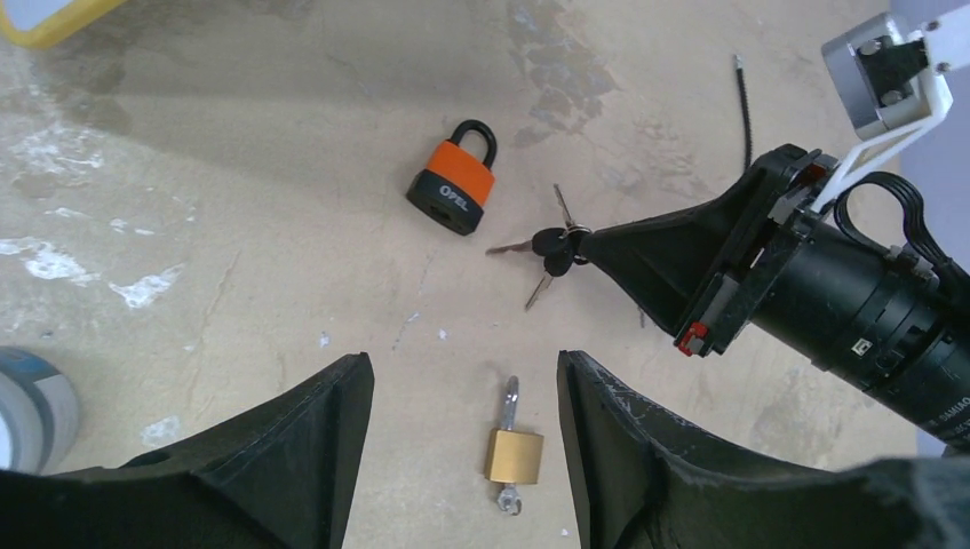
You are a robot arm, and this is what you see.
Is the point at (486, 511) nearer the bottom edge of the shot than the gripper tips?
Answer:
yes
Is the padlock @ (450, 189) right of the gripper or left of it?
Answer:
left
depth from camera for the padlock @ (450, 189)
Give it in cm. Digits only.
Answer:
28.8
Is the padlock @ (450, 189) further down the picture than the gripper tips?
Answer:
no
